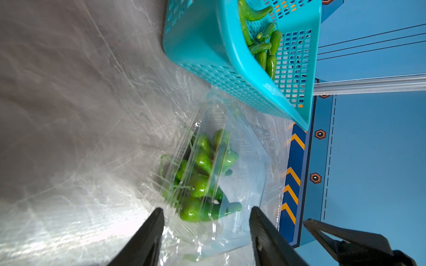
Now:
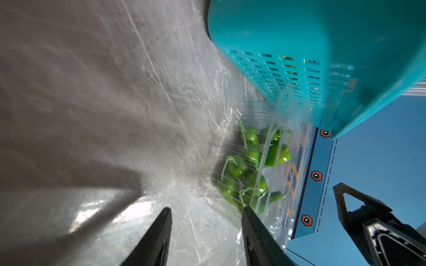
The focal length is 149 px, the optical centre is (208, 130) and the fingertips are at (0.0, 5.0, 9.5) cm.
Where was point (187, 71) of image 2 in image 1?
[147, 66]
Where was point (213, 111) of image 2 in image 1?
[177, 99]
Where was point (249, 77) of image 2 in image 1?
[211, 82]
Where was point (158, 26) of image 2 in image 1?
[119, 33]
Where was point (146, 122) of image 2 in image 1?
[112, 99]
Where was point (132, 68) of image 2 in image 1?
[99, 60]
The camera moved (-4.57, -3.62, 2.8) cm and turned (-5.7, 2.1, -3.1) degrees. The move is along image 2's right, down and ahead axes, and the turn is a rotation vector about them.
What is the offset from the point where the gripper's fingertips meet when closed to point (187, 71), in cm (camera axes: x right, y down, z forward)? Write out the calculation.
Same point in image 1: (147, 66)
Lens distortion: small
Corrected for the turn = (147, 66) rotated by (5.7, -2.1, 3.1) degrees = (141, 43)
Disparity in x = 141 − 187 = -46 px
Pixels from centre = 141 − 208 = -67 px
Depth = (focal length × move right − pixels from centre × move ahead) / disparity = (149 × (-4.57) − (-67) × 2.8) / (-46) = (-680.93 − (-187.6)) / (-46) = -493.33 / (-46) = 10.7 cm
Right of the camera ≈ -1.5 cm
Down from the camera ≈ -4.0 cm
Offset = (right, down, depth) − fingertips = (-1.5, -4.0, 10.7) − (0.0, 5.0, 9.5) = (-1.5, -9.0, 1.2) cm
Would the fingertips close on that exact spot? no
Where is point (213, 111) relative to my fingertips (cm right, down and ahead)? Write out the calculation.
Same point in image 1: (177, 99)
Lens distortion: small
Corrected for the turn = (177, 99) rotated by (5.7, -2.1, 3.1) degrees = (173, 81)
Disparity in x = 173 − 213 = -40 px
Pixels from centre = 173 − 208 = -35 px
Depth = (focal length × move right − pixels from centre × move ahead) / disparity = (149 × (-4.57) − (-35) × 2.8) / (-40) = (-680.93 − (-98)) / (-40) = -582.93 / (-40) = 14.6 cm
Right of the camera = (x − centre x) × depth / focal length = (213 − 208) × 14.6 / 149 = 0.5 cm
Down from the camera = (y − centre y) × depth / focal length = (111 − 130) × 14.6 / 149 = -1.9 cm
Offset = (right, down, depth) − fingertips = (0.5, -1.9, 14.6) − (0.0, 5.0, 9.5) = (0.5, -6.9, 5.1) cm
Would the fingertips close on that exact spot? no
